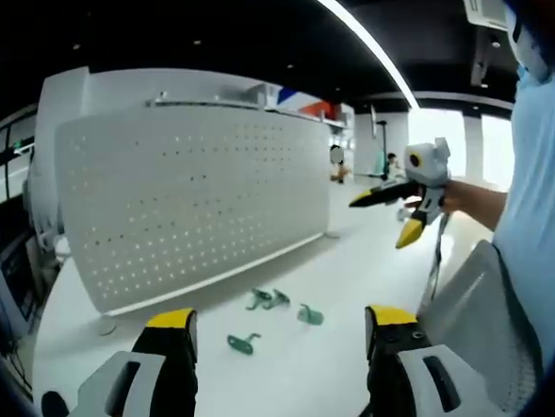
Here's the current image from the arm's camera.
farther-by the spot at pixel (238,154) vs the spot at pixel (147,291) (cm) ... 10
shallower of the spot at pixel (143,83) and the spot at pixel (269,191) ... spot at pixel (269,191)
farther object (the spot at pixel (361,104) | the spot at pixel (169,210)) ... spot at pixel (361,104)
